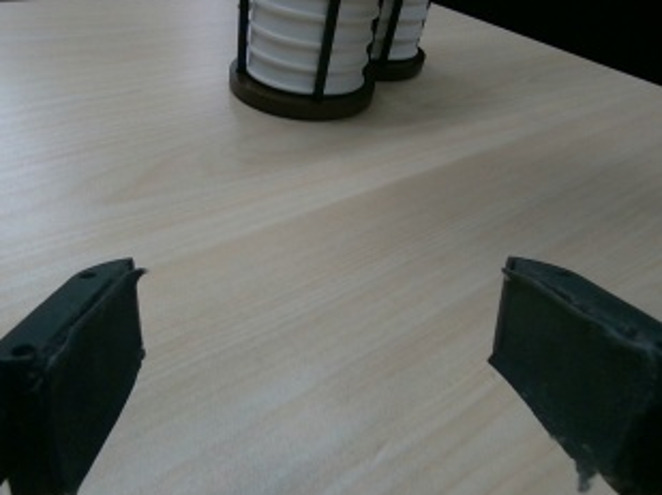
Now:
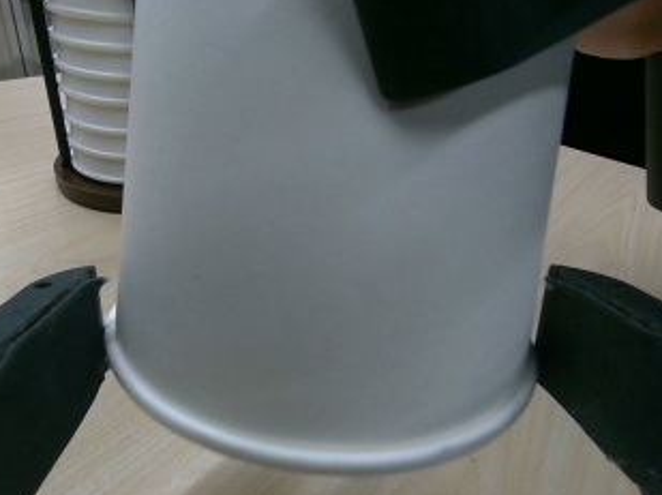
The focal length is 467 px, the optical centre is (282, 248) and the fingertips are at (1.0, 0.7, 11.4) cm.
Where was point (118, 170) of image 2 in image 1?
[296, 80]
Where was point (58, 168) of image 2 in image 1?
[233, 72]
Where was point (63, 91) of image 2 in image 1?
out of view
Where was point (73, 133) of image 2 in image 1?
[254, 40]
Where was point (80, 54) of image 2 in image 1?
out of view
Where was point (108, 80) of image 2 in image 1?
out of view
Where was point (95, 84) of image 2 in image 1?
out of view
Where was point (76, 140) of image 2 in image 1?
[255, 46]
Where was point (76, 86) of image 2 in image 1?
out of view
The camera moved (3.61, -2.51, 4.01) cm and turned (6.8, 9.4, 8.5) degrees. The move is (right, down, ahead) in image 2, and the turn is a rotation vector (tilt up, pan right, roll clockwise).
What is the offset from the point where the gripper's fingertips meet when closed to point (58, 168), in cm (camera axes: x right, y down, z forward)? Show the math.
Same point in image 1: (233, 72)
Lens distortion: small
With the camera's turn undone = (233, 72) rotated by (-6.8, -9.4, -8.5) degrees = (135, 143)
Parallax in x = 135 − 58 = 77 px
Pixels from centre = 135 − 282 = -147 px
Depth = (focal length × move right − pixels from centre × move ahead) / parallax = (467 × 3.61 − (-147) × 4.01) / 77 = (1685.87 − (-589.47)) / 77 = 2275.34 / 77 = 29.5 cm
Right of the camera ≈ -14.3 cm
Down from the camera ≈ -5.2 cm
Offset = (right, down, depth) − fingertips = (-14.3, -5.2, 29.5) − (1.0, 0.7, 11.4) = (-15.3, -5.9, 18.1) cm
If I closed now, would that point be between the fingertips? no
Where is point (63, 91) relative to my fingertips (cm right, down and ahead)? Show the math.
Same point in image 1: out of view, so can't triangulate
Estimated depth ≈ 26.0 cm
Right of the camera ≈ -12.3 cm
Down from the camera ≈ -8.9 cm
Offset = (right, down, depth) − fingertips = (-12.3, -8.9, 26.0) − (1.0, 0.7, 11.4) = (-13.3, -9.6, 14.6) cm
If I closed now, would that point be between the fingertips? no
